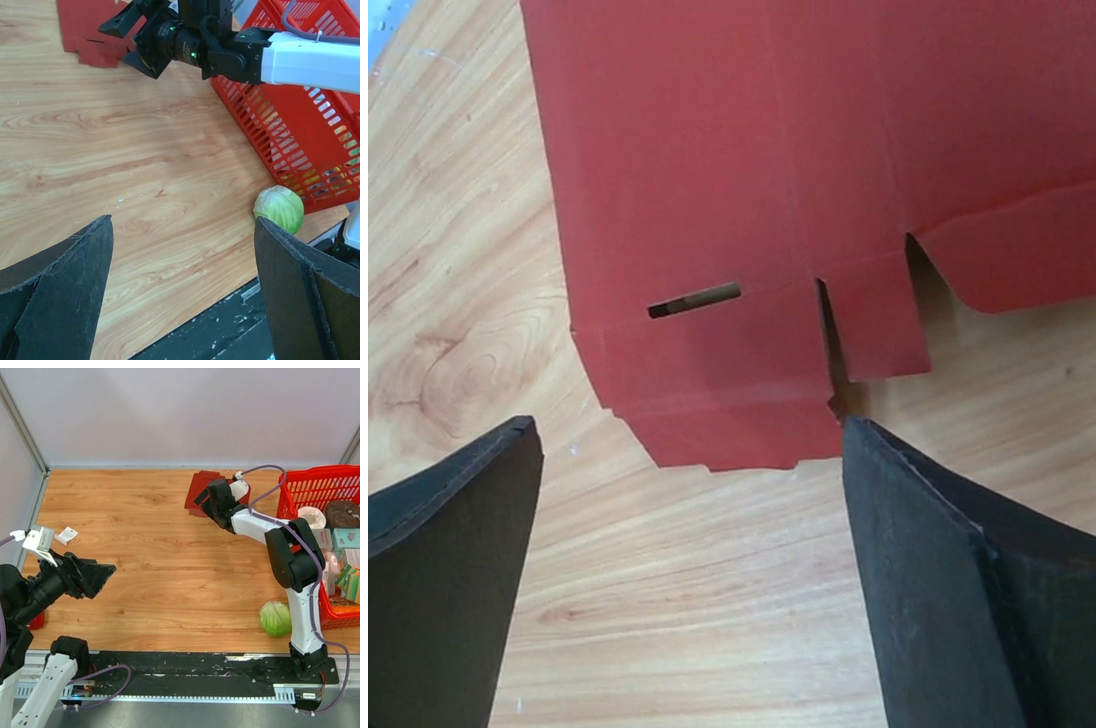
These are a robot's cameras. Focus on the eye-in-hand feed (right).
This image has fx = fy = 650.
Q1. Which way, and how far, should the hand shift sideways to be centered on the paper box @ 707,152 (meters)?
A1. right by 0.010 m

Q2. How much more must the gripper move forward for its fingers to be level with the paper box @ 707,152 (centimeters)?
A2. approximately 7.4 cm

